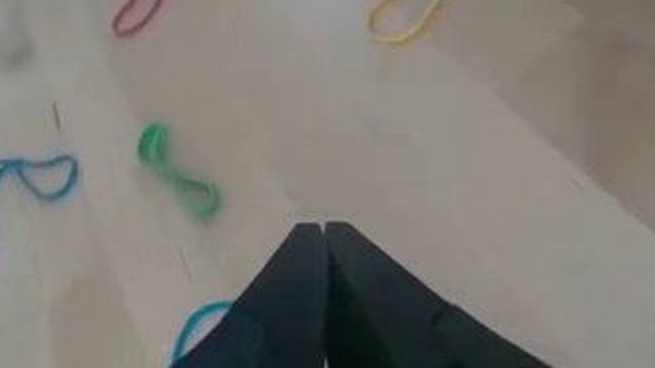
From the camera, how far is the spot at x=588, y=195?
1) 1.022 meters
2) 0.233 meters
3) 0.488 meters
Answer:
2
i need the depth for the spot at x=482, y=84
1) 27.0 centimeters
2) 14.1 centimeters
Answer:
1
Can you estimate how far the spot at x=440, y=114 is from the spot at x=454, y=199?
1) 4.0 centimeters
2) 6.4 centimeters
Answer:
1
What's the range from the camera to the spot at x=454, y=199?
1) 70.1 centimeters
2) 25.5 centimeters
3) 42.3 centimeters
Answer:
2
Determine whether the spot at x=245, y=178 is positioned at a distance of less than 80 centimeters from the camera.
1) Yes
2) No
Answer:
1
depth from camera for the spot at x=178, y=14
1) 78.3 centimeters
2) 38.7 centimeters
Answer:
2
